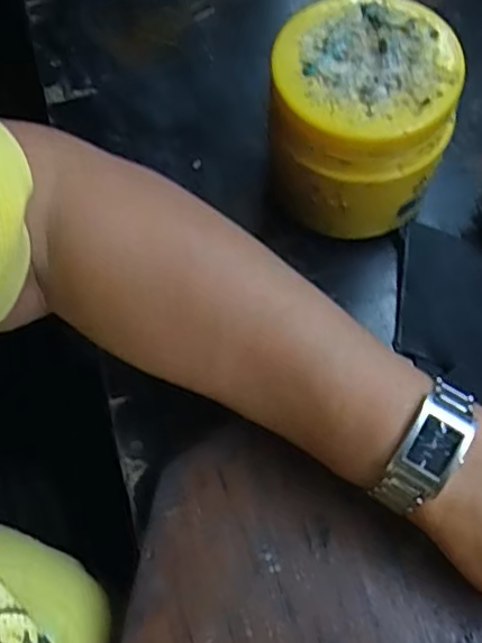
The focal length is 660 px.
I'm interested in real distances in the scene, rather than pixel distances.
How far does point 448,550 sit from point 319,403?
75mm

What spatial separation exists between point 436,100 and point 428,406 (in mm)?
144

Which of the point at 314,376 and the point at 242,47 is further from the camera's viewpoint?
the point at 242,47

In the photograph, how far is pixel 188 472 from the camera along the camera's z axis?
0.32 m

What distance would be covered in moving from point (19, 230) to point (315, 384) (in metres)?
0.12

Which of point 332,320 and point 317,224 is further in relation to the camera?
point 317,224

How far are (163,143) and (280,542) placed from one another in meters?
0.25

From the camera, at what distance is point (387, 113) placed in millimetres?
296

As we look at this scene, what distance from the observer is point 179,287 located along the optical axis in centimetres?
25.1

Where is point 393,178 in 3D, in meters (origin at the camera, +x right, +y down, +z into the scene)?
(0.076, -0.071, 0.322)

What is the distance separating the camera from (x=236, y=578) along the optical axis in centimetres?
29.9

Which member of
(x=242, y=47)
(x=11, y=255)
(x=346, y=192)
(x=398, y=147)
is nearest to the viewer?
(x=11, y=255)

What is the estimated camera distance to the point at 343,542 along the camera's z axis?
30.3 cm

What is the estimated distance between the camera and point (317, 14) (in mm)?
318

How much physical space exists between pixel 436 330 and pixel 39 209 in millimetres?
210

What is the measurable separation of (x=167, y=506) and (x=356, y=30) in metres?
0.25

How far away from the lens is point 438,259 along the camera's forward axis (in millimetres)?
366

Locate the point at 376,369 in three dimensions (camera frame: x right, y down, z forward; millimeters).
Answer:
(54, 19, 259)

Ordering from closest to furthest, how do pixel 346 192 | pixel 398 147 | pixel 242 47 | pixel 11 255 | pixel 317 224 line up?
pixel 11 255, pixel 398 147, pixel 346 192, pixel 317 224, pixel 242 47

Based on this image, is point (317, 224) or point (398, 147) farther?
point (317, 224)

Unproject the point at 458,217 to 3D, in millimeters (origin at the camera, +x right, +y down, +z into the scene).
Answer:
(131, -63, 390)

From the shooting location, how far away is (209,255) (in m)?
0.26

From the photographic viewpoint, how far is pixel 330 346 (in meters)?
0.26
